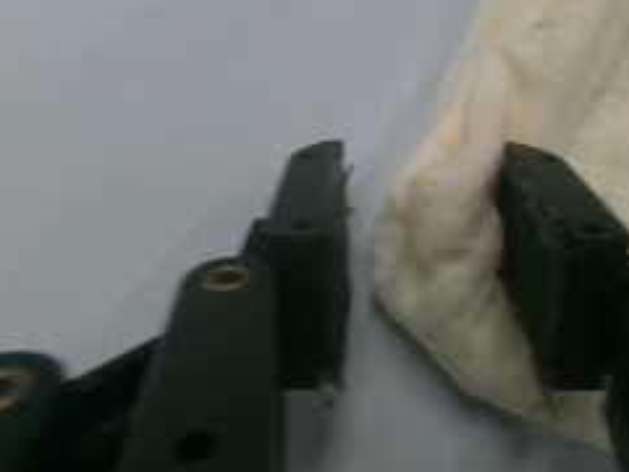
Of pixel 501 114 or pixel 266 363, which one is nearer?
pixel 266 363

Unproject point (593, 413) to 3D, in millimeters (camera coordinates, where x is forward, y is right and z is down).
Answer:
(87, 44, 28)

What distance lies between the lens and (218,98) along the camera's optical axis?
0.416 feet

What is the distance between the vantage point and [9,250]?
11.1 centimetres

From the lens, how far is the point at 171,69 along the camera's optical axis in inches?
5.11

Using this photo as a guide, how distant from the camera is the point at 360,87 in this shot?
0.129 m

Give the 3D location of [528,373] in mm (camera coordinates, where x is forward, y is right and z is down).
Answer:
(88, 34, 22)

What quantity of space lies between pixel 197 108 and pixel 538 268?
0.080m

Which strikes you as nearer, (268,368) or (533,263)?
(268,368)

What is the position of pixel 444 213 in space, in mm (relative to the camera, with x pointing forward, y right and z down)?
(94, 22, -4)

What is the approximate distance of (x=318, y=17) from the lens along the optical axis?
0.138 meters

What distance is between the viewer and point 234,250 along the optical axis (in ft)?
0.368

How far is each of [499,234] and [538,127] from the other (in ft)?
0.110

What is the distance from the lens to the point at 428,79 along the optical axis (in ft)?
0.428

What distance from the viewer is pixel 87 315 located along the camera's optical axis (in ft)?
0.350

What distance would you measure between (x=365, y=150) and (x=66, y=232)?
6.1 centimetres

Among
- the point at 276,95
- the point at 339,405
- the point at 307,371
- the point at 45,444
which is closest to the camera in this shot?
the point at 45,444

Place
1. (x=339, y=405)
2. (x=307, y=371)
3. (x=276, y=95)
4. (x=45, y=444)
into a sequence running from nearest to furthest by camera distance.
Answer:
1. (x=45, y=444)
2. (x=307, y=371)
3. (x=339, y=405)
4. (x=276, y=95)

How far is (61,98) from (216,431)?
3.76 inches

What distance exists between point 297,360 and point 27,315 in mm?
54

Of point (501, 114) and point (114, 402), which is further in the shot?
point (501, 114)

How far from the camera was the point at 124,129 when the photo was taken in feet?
0.403
